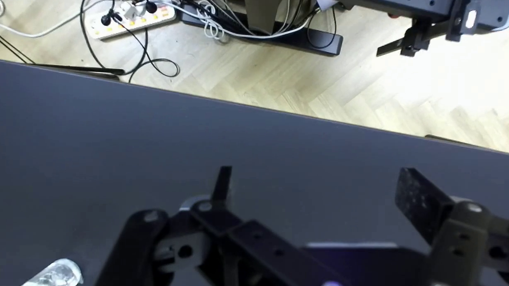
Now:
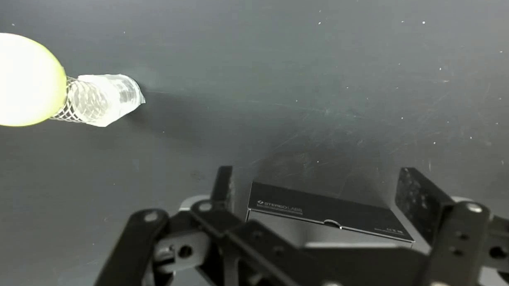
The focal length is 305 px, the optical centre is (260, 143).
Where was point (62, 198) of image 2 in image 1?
out of view
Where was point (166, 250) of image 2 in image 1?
on the gripper
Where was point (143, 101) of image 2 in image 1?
[80, 281]
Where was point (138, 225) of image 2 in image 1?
on the gripper
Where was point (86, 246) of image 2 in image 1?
out of view
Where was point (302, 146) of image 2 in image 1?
out of view
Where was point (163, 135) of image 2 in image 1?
out of view
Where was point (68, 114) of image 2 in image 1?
out of view
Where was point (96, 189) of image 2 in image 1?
out of view
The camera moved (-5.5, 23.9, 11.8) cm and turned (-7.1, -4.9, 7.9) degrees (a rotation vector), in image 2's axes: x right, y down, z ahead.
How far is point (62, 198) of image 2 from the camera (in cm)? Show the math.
Match in image 1: out of view, so can't triangulate
Depth ≈ 44.3 cm
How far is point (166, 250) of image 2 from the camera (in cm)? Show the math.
Match in image 1: it moves with the camera, so can't triangulate
Depth ≈ 10.8 cm
